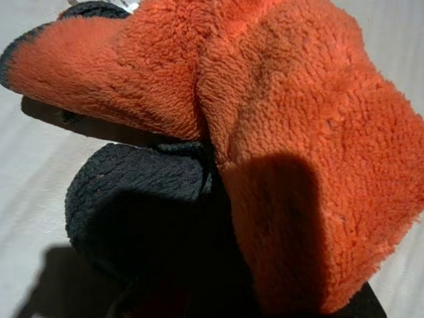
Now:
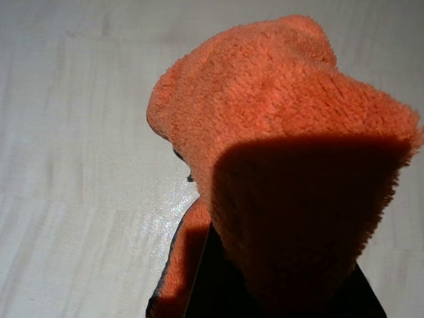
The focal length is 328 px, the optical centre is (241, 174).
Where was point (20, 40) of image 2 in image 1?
out of view
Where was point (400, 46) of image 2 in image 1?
out of view
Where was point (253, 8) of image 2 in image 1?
out of view
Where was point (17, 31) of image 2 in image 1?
out of view
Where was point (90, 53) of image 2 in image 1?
out of view
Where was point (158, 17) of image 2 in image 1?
out of view
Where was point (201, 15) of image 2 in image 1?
out of view
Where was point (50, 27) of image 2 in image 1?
out of view
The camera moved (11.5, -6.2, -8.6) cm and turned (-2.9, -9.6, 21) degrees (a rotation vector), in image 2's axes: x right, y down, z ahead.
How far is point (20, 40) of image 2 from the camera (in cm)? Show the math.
Same point in image 1: out of view, so can't triangulate
Depth by eye ≈ 26.1 cm
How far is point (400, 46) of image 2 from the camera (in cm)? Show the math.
Same point in image 1: out of view, so can't triangulate
Depth by eye ≈ 25.6 cm
